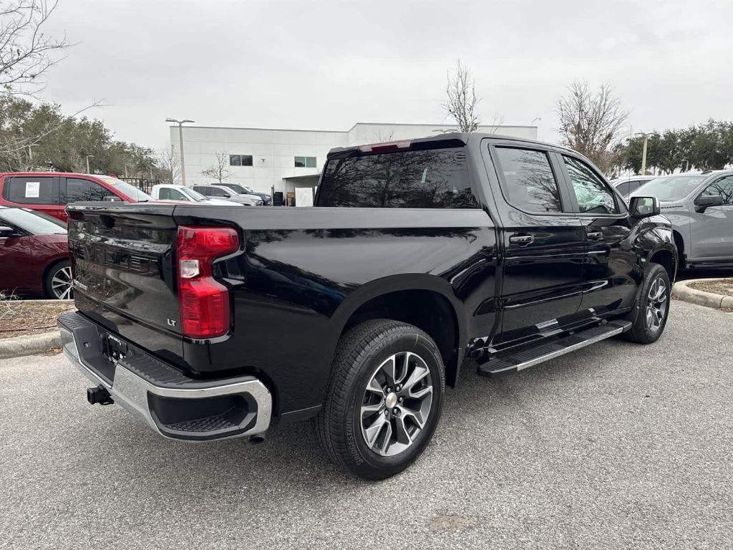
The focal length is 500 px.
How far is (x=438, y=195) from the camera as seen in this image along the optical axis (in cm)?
332

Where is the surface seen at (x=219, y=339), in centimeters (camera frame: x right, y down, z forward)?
(-60, 26, 202)

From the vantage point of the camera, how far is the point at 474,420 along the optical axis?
3.36 meters

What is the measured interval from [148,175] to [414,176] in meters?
66.8

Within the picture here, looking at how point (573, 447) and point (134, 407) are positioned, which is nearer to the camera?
point (134, 407)

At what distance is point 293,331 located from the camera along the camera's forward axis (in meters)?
2.21

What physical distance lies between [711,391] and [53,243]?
6.99 metres

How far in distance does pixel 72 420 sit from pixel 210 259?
7.02 feet

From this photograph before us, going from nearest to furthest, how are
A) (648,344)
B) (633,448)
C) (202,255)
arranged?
(202,255)
(633,448)
(648,344)

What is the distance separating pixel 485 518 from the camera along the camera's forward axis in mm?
2320

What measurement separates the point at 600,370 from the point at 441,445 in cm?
201

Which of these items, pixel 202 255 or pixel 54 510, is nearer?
pixel 202 255

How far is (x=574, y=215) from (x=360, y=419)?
92.2 inches

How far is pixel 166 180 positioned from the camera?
171 feet

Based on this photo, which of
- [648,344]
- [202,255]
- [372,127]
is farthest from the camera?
[372,127]

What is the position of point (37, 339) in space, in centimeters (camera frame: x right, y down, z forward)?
(-309, 60, 467)

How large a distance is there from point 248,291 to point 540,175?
8.17 ft

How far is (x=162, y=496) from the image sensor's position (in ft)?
8.20

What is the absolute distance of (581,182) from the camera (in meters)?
4.01

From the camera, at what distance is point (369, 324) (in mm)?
2607

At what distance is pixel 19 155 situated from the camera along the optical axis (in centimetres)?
733

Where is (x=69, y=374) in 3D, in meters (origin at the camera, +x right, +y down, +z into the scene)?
(-2.48, 0.83, 4.15)

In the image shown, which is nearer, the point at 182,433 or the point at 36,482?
the point at 182,433
